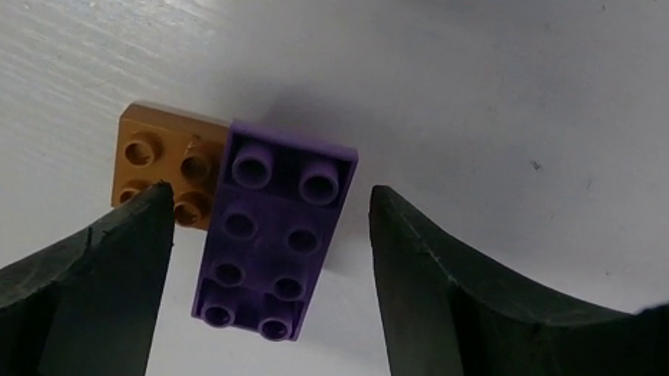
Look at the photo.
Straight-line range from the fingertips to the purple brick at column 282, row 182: 0.016 m.
